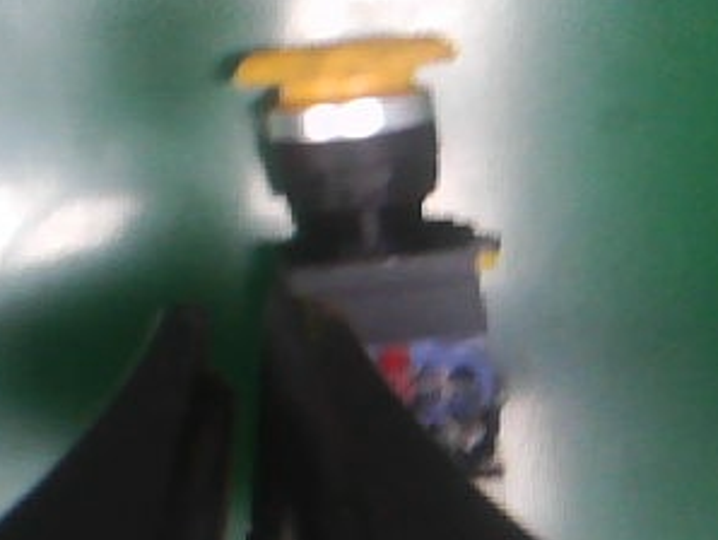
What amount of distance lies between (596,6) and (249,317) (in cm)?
8.7

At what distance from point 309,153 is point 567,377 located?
0.07 meters

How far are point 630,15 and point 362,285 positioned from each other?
2.88 inches

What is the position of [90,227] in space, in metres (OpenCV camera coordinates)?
(-0.050, -0.008, 0.217)

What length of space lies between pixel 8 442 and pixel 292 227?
6.6 centimetres

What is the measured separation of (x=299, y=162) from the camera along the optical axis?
0.21m

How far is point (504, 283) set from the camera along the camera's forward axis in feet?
0.74

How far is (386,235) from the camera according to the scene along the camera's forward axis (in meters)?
0.21

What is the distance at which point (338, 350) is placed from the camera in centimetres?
10.9

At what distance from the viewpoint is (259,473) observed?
0.13 metres

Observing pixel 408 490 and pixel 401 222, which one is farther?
pixel 401 222

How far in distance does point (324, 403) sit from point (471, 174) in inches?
5.11

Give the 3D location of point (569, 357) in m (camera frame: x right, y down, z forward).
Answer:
(0.039, 0.016, 0.228)

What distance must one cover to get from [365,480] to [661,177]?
0.15 metres

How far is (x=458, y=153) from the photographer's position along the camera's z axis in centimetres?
22.2

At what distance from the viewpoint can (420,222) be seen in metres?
0.22

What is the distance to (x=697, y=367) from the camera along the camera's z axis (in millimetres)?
231

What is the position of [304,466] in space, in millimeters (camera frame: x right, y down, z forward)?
(-4, 16, 98)

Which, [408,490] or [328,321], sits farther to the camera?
[328,321]

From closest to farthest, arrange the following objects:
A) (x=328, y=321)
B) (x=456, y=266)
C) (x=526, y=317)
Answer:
(x=328, y=321) < (x=456, y=266) < (x=526, y=317)

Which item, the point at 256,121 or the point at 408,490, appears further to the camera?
the point at 256,121

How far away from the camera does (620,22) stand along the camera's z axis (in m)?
0.22

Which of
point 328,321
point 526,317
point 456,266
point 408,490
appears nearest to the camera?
point 408,490
